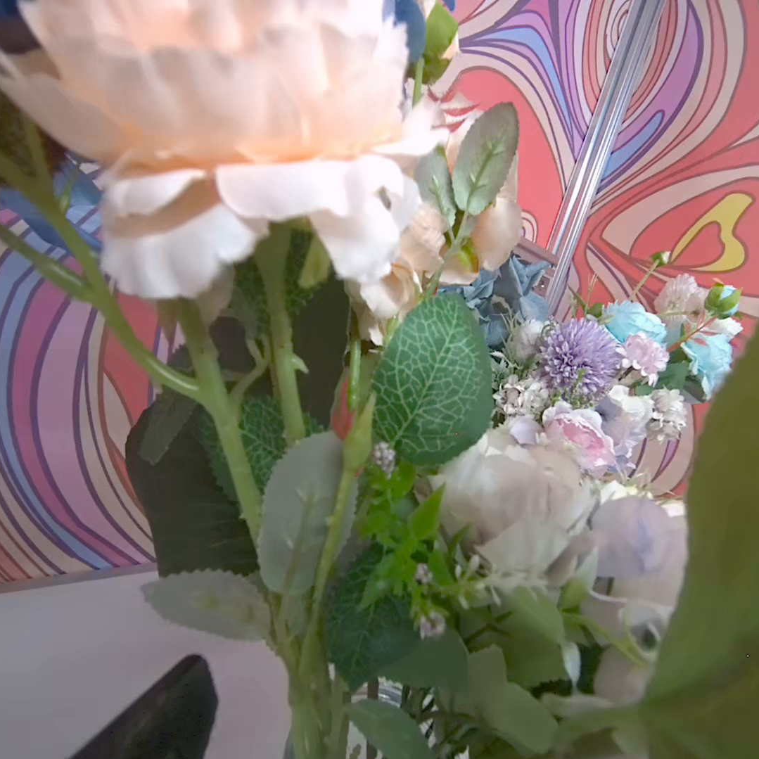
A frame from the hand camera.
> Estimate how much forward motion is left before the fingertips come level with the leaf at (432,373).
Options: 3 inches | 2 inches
2 inches
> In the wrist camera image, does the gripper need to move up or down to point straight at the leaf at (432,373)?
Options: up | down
up
